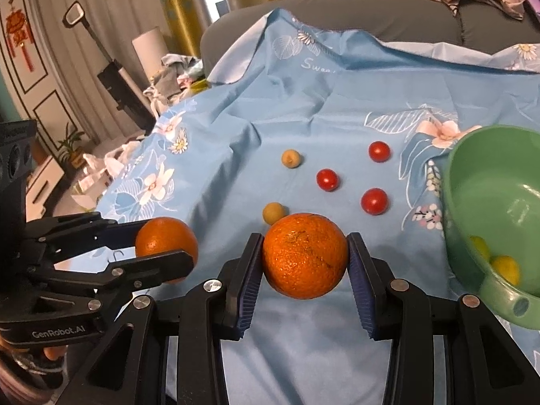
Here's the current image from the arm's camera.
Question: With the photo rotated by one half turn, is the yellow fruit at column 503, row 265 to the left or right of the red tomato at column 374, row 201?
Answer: left

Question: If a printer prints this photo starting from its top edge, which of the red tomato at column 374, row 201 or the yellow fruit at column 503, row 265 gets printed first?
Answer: the red tomato

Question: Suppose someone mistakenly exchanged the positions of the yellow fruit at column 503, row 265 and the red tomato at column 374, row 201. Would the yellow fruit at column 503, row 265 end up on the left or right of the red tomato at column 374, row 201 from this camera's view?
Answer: left

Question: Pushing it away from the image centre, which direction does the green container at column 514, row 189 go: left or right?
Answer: right

